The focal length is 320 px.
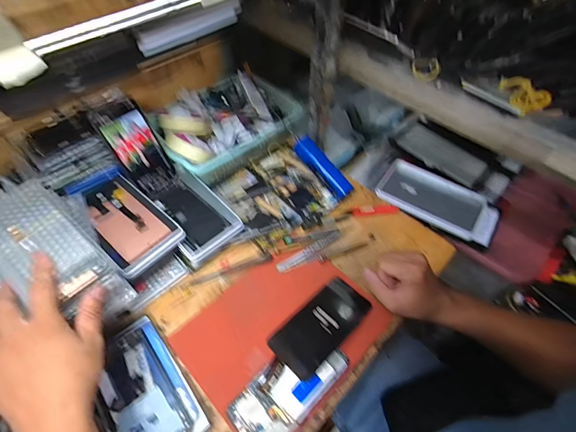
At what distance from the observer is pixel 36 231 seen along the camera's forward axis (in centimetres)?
38.4

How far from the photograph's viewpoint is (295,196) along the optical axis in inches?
22.68

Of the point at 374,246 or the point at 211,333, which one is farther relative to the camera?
the point at 374,246

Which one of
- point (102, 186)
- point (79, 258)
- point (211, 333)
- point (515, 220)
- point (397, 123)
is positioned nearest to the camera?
point (79, 258)

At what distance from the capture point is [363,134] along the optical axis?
83.8 centimetres

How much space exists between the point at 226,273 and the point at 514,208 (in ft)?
1.822

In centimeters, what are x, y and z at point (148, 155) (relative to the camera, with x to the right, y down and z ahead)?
(-23.3, -10.1, 53.7)

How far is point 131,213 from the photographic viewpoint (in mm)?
492

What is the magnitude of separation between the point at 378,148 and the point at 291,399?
0.591m

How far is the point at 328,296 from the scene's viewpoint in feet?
1.505

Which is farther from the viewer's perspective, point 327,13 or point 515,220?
point 515,220

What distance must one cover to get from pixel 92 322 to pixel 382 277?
359 mm

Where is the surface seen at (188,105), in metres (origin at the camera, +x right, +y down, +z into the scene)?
(-0.192, -0.212, 0.617)

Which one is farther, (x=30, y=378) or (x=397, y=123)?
(x=397, y=123)

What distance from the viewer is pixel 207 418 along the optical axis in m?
0.386

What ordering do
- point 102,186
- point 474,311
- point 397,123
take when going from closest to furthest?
point 474,311
point 102,186
point 397,123

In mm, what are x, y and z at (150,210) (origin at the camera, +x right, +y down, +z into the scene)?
(-211, -9, 494)

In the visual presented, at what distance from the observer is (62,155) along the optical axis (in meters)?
0.464

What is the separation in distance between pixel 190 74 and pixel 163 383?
1.734 ft

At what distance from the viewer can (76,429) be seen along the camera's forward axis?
0.292m

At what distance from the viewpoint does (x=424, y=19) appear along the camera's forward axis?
42.9 cm

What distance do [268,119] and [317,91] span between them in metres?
0.151

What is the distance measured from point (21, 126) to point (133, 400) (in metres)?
0.418
